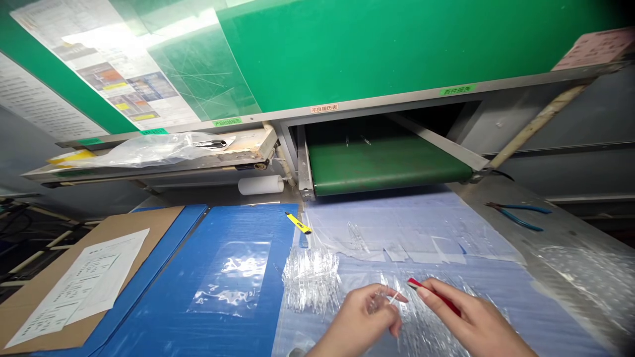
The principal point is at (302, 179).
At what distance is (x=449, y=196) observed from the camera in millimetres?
513

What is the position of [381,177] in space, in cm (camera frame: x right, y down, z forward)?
(22.7, -0.9, 44.7)

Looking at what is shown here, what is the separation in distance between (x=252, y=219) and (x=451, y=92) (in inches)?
28.10

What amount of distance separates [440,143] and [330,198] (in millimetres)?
420

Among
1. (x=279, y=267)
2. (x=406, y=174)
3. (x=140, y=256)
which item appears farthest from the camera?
(x=140, y=256)

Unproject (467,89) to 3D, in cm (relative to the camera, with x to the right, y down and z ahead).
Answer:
(36.3, -26.4, 34.2)

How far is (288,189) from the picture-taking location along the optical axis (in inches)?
29.13

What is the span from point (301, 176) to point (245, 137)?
24.0cm

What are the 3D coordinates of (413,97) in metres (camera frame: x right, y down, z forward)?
(0.251, -0.248, 0.352)

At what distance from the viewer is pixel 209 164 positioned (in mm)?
395

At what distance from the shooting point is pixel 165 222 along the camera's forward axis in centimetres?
62.4

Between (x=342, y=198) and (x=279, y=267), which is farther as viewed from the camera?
(x=342, y=198)

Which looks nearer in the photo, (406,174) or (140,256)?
(406,174)

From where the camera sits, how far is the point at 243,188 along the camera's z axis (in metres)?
0.623

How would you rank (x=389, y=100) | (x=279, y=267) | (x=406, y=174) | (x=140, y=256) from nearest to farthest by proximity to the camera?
(x=389, y=100)
(x=279, y=267)
(x=406, y=174)
(x=140, y=256)

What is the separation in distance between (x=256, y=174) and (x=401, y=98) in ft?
1.907

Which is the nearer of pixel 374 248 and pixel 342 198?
pixel 374 248

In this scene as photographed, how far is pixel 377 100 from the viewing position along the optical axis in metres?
0.364

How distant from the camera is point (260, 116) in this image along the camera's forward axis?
16.55 inches

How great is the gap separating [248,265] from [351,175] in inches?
17.30

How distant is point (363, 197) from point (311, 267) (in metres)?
0.333

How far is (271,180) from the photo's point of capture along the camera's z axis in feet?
2.013

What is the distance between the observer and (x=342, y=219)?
49.0 centimetres
